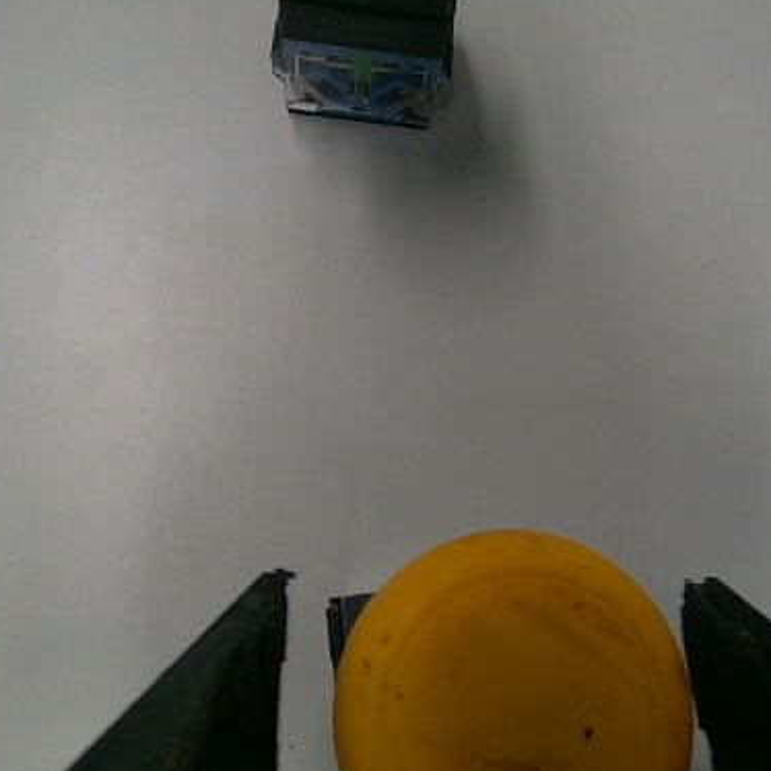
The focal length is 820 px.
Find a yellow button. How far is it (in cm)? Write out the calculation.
Pixel: (512, 716)
Edges: (334, 714), (693, 714)
Size in the image = 693 - 334 = 359 px
True size ≈ 3.8 cm
Depth = focal length × true size / size in the image = 820 × 3.8 / 359 = 8.7 cm
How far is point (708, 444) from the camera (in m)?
0.174
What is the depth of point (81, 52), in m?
0.178
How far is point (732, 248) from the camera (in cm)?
18.4
